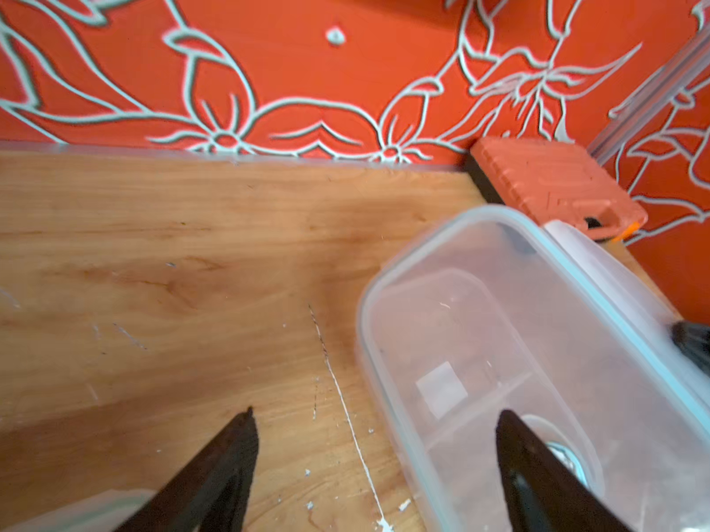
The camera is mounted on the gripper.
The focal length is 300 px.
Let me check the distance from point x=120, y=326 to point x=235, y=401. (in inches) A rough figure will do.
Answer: 4 inches
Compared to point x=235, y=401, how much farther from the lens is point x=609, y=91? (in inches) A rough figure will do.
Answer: 9 inches
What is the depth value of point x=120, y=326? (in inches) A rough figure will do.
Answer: 10 inches
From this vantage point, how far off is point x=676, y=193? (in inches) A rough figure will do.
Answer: 19 inches
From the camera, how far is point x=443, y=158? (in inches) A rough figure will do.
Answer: 20 inches
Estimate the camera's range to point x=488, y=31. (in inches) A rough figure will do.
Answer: 14 inches
